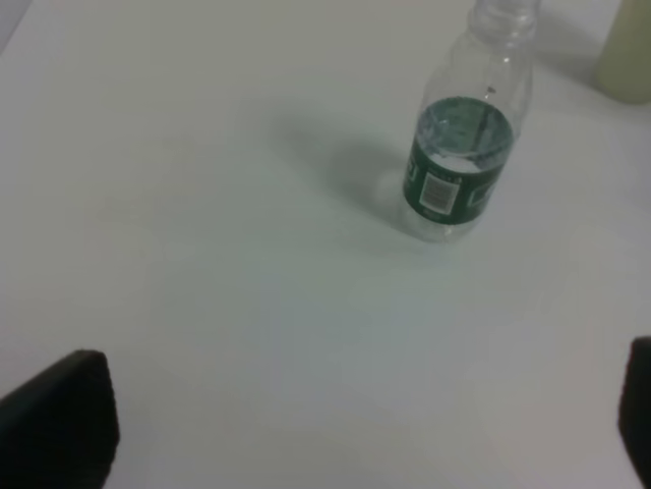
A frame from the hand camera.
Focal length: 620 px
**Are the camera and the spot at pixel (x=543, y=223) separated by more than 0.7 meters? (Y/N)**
N

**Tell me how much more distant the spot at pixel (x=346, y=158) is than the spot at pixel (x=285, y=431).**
0.131 meters

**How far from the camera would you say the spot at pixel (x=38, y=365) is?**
0.344 meters

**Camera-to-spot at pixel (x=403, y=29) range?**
0.558 meters

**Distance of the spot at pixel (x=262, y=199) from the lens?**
0.429 meters

